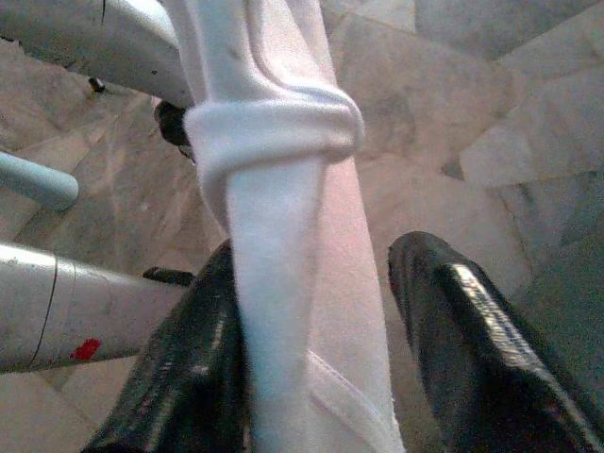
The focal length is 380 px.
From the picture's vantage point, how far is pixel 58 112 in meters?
0.920

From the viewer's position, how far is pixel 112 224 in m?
0.842

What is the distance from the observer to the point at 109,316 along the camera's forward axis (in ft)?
0.986

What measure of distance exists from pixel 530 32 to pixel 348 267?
99.5 centimetres

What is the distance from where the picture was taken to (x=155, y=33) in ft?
1.165

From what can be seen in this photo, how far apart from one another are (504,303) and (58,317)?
296mm

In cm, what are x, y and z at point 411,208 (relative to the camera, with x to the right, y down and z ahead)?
(21.9, -2.8, 75.7)

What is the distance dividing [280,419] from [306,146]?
4.9 cm

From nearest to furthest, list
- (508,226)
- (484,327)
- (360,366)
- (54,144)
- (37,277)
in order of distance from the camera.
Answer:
(484,327) → (360,366) → (37,277) → (508,226) → (54,144)

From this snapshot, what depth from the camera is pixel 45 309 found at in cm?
26.3

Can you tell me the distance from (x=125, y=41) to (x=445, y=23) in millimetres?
777

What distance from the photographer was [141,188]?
2.795ft

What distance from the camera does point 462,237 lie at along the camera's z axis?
73.2 cm

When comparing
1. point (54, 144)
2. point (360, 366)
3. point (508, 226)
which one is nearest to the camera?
point (360, 366)

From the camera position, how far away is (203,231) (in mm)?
801

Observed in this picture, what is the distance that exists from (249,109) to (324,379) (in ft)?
0.175

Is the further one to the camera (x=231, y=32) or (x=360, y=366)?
(x=360, y=366)

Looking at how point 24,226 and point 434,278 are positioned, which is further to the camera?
point 24,226

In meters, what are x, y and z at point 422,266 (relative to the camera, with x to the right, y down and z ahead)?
(0.025, 0.009, 0.078)

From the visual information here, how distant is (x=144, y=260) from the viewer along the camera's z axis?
809 millimetres

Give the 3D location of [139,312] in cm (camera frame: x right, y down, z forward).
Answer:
(-13.8, 7.7, 32.3)

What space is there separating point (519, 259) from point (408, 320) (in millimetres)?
730

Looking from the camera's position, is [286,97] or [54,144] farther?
[54,144]
